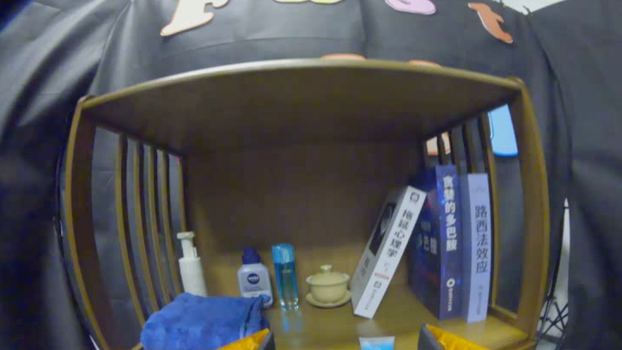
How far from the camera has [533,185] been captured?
0.267 metres

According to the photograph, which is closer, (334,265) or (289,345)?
(289,345)

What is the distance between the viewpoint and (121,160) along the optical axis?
343 mm

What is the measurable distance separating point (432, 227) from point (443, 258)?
0.194ft

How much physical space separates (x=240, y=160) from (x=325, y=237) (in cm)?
26.2

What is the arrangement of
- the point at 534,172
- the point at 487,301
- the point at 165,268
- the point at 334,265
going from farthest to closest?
the point at 334,265
the point at 165,268
the point at 487,301
the point at 534,172

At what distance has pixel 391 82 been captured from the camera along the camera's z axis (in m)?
0.314

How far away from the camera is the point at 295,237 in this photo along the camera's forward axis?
573 millimetres

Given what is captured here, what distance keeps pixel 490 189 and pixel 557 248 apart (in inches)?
33.70

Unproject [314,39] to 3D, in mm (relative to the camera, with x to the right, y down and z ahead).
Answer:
(-5, -441, 710)

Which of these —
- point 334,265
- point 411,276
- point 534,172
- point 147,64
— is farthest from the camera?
point 147,64

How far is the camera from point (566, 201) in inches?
30.50

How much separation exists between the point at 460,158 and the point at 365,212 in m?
0.241

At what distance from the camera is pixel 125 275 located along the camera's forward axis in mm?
559

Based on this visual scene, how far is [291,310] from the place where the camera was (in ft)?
1.503

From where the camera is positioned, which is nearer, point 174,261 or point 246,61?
point 174,261

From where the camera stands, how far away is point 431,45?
0.753 m

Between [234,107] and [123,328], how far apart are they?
63.0 centimetres

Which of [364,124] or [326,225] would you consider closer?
[364,124]

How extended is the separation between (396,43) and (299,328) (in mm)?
858

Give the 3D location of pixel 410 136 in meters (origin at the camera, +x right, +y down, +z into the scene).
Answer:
(0.202, -0.099, 0.560)

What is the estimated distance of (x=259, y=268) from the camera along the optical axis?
49.0 centimetres

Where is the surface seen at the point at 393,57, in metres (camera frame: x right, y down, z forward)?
(0.215, -0.398, 0.720)
